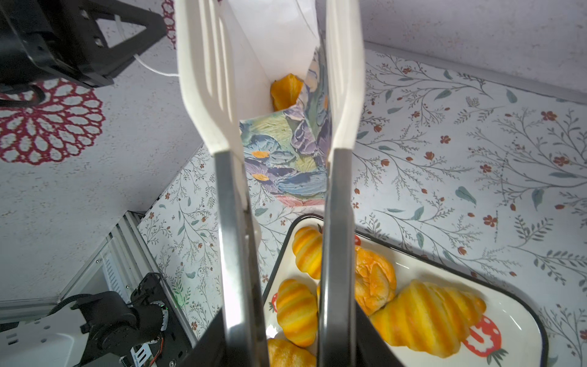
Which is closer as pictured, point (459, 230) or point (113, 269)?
point (459, 230)

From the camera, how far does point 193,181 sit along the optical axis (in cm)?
55.2

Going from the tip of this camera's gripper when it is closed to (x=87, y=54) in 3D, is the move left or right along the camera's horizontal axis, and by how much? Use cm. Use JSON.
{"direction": "left", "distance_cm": 18.1}

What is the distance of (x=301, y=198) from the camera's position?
1.195ft

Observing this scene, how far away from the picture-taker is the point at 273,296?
371 millimetres

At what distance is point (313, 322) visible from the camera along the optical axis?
31.4 centimetres

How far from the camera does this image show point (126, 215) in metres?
0.594

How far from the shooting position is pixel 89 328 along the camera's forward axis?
296mm

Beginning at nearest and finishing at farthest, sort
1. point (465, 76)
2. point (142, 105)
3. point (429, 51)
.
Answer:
point (465, 76) → point (429, 51) → point (142, 105)

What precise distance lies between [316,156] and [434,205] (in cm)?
24.4

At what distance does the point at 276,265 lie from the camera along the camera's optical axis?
1.248 feet

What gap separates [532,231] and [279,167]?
368 mm

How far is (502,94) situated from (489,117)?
49 mm

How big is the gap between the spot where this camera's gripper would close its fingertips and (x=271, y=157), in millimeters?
160

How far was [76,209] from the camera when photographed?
19.97 inches

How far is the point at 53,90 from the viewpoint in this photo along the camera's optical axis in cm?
39.0

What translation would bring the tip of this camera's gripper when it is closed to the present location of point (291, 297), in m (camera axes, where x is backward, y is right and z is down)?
(-0.230, 0.002, 0.125)

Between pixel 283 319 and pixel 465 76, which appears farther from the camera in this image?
pixel 465 76

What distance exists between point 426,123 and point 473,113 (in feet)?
0.247

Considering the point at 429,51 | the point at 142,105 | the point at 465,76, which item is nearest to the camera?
the point at 465,76

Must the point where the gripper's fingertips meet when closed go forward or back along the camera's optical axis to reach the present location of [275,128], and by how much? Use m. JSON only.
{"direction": "forward", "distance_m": 0.098}

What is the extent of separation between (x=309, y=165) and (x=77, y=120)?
20.39 inches

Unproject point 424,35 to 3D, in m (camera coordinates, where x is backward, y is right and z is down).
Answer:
(-0.444, 0.288, -0.291)

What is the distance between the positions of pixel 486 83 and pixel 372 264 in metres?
0.383

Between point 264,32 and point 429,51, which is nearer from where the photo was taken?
point 264,32

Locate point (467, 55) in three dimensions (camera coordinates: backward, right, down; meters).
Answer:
(-0.418, 0.360, -0.235)

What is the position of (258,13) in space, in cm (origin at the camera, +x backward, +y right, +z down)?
(-30.0, -4.9, -22.6)
